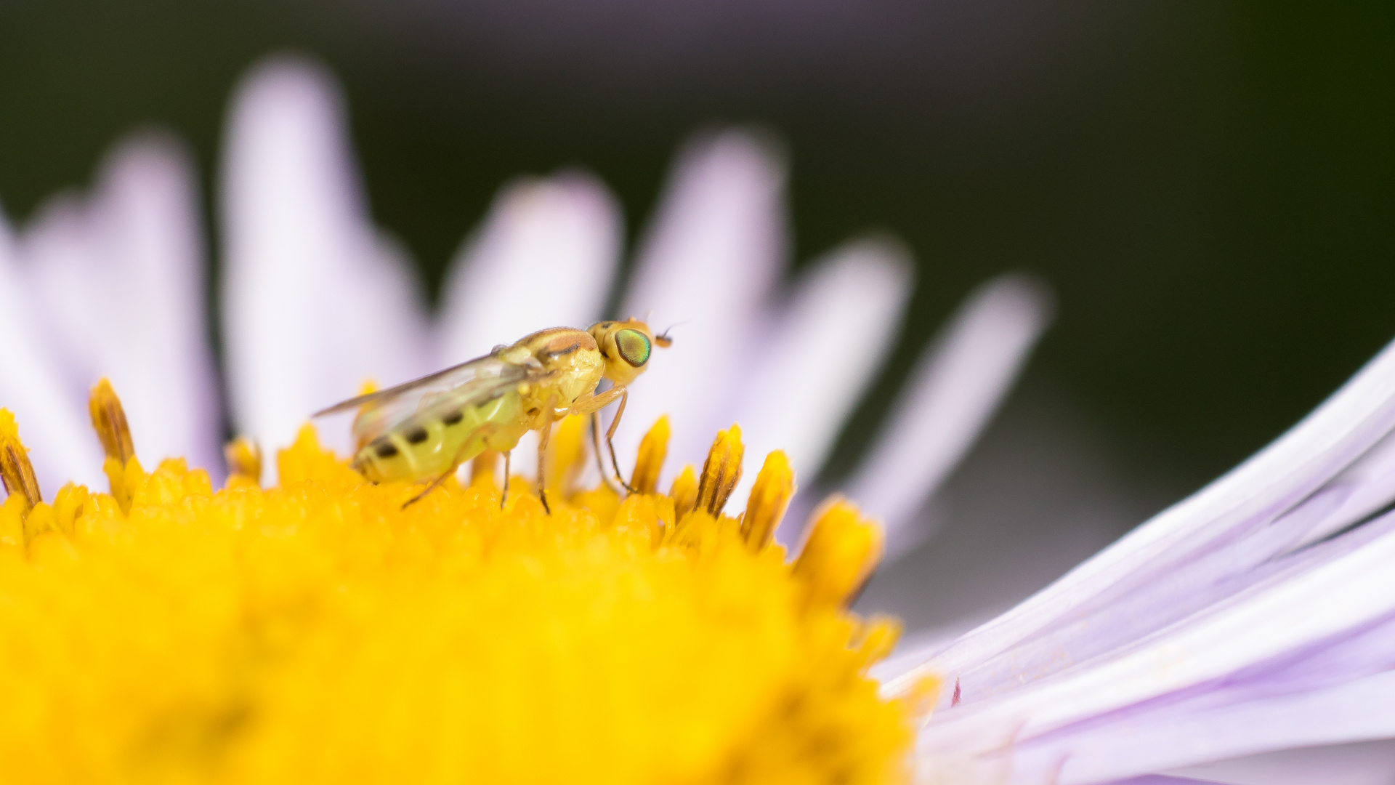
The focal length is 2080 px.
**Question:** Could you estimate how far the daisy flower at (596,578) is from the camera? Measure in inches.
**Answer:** 0.9

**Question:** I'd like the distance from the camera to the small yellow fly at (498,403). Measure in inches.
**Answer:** 1.0

